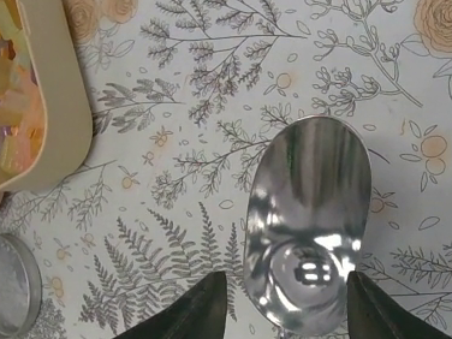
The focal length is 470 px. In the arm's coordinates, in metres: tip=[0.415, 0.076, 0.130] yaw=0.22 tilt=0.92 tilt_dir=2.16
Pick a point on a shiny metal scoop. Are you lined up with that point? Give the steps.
Shiny metal scoop: at (311, 185)
Going straight down, the gripper lands at: (350, 261)
Offset right in the image ≈ -0.014 m
Offset up in the image ≈ 0.033 m
Image right, in the arm's axes = (cos(yaw), sin(yaw)) = (cos(0.22), sin(0.22)) = (0.976, 0.218)
Image up, in the arm's axes = (-sin(yaw), cos(yaw)) = (-0.218, 0.976)
Move = offset right · image right + offset up · image up = -0.014 · (0.976, 0.218) + 0.033 · (-0.218, 0.976) = (-0.021, 0.029) m
New position = tip + move = (0.415, 0.076) + (-0.021, 0.029) = (0.394, 0.105) m
Length of the move = √((-0.021)² + 0.029²) = 0.036 m
Lined up (within 0.02 m)? 0.036 ≥ 0.02, so no
